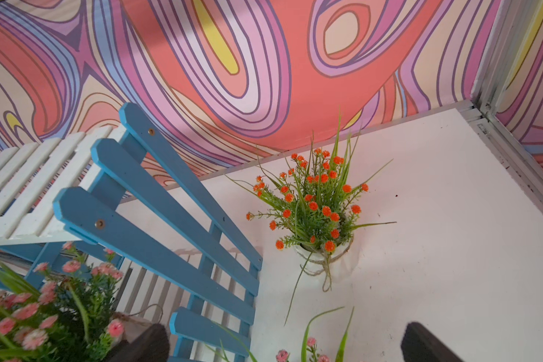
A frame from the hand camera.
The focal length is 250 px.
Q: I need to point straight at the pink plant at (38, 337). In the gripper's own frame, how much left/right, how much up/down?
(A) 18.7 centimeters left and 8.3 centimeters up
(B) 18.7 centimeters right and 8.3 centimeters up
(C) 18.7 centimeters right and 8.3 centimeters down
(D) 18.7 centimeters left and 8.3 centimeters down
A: (D) 18.7 centimeters left and 8.3 centimeters down
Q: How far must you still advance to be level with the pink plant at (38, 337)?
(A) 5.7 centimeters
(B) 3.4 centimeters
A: (A) 5.7 centimeters
